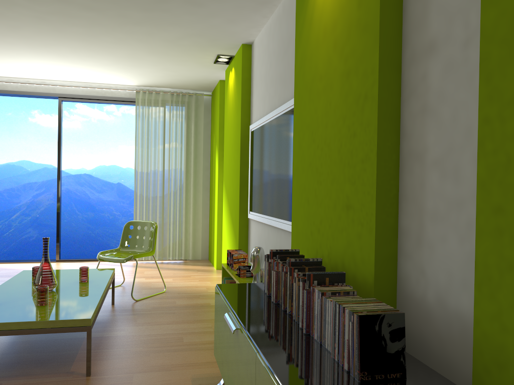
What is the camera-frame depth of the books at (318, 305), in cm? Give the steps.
Edge pixels: (351, 286), (311, 335)
Real size across the line of sight ≈ 24.3 cm
Apparent size = sqrt((351 - 311)^2 + (335 - 286)^2) = 63 px
Focal length ≈ 450 px
Depth = focal length * real size / apparent size = 450 * 24.3 / 63 = 173.6 cm
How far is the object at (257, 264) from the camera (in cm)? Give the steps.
Edge pixels: (257, 246), (257, 282)
Real size across the line of sight ≈ 28.8 cm
Apparent size = 282 - 246 = 36 px
Depth = focal length * real size / apparent size = 450 * 28.8 / 36 = 360.0 cm
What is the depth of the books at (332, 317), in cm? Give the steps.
Edge pixels: (356, 292), (324, 346)
Real size across the line of sight ≈ 22.1 cm
Apparent size = sqrt((356 - 324)^2 + (346 - 292)^2) = 63 px
Depth = focal length * real size / apparent size = 450 * 22.1 / 63 = 157.9 cm
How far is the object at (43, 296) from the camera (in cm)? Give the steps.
Edge pixels: (42, 285), (42, 305)
Real size across the line of sight ≈ 13.5 cm
Apparent size = 305 - 285 = 20 px
Depth = focal length * real size / apparent size = 450 * 13.5 / 20 = 303.8 cm
